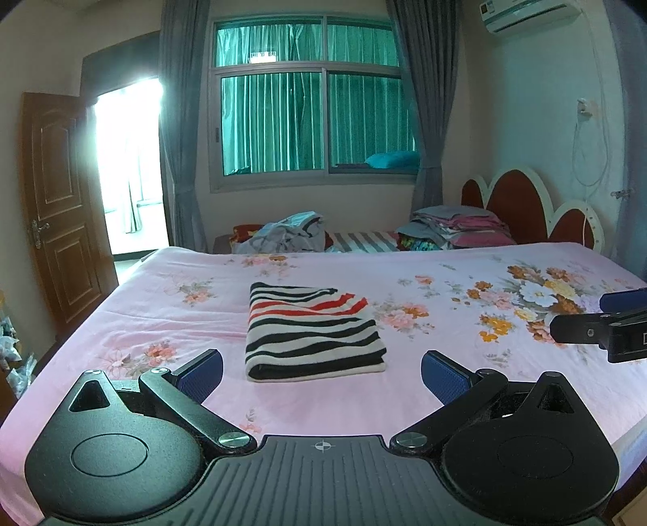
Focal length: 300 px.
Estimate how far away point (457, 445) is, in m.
0.056
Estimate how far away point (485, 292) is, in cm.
73.4
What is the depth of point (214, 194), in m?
2.104
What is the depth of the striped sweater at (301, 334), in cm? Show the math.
True size ≈ 22.5 cm
Endpoints: (248, 331), (381, 341)
Size in pixels = sqrt((381 - 248)^2 + (341 - 331)^2) = 133 px
Distance = focal length * true size / size in pixels = 300 * 22.5 / 133 = 50.8 cm
